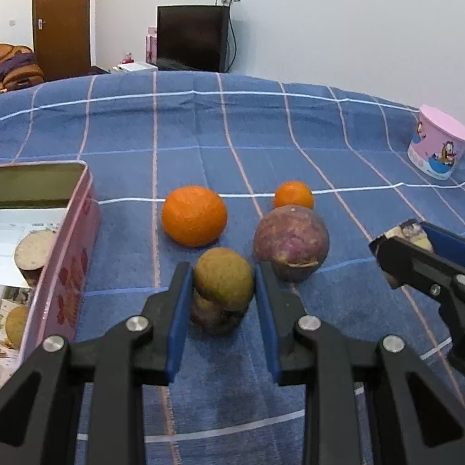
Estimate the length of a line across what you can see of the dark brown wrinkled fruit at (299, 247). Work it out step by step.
Real span ≈ 4.7 cm
Endpoints: (262, 218), (321, 264)
Apparent span = sqrt((321 - 262)^2 + (264 - 218)^2) = 75 px
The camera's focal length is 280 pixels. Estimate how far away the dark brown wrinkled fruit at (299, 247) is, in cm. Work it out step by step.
Distance from the camera = focal length * real span / apparent span = 280 * 4.7 / 75 = 17.5 cm
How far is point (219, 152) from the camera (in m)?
0.309
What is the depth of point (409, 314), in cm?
15.6
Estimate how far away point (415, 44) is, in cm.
75.8
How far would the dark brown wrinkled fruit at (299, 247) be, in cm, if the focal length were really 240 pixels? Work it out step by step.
Distance from the camera = focal length * real span / apparent span = 240 * 4.7 / 75 = 15.0 cm
